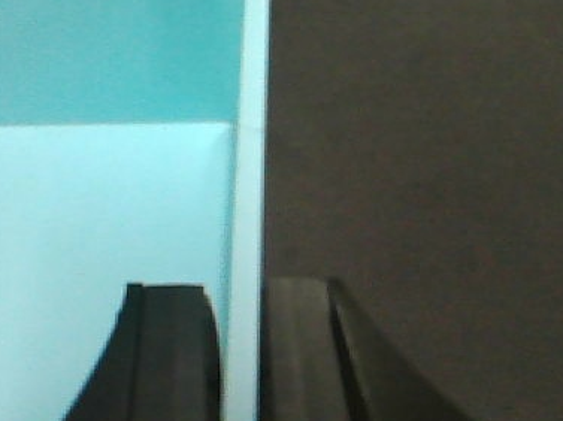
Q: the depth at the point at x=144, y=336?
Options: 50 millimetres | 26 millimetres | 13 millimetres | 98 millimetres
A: 98 millimetres
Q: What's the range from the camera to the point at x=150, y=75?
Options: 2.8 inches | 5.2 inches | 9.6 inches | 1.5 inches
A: 9.6 inches
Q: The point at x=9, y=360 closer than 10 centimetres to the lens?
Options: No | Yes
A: No
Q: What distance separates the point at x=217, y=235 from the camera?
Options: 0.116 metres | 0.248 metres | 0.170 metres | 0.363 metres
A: 0.248 metres
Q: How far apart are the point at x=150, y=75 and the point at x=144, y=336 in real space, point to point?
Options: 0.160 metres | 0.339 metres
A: 0.160 metres
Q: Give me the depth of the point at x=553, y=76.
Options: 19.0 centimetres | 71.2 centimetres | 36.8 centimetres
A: 71.2 centimetres
